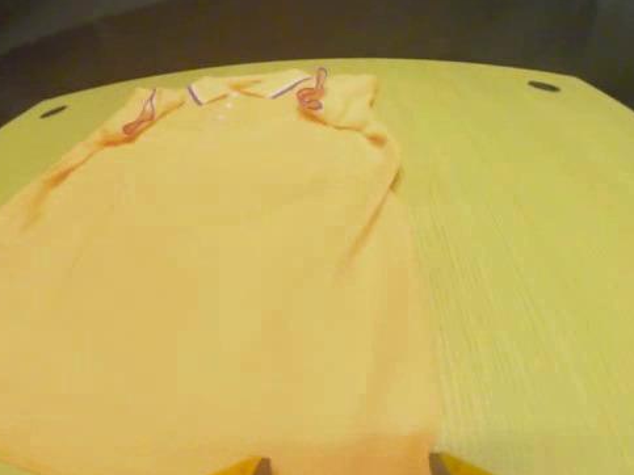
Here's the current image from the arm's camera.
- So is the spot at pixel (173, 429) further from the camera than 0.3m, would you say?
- No
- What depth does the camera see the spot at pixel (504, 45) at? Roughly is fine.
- 0.66m
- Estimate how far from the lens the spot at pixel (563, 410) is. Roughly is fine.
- 0.14m
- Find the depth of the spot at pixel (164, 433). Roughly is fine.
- 0.15m
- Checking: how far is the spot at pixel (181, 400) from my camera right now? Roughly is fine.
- 0.16m
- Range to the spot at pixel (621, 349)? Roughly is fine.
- 0.17m
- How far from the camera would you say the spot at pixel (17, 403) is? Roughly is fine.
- 0.16m
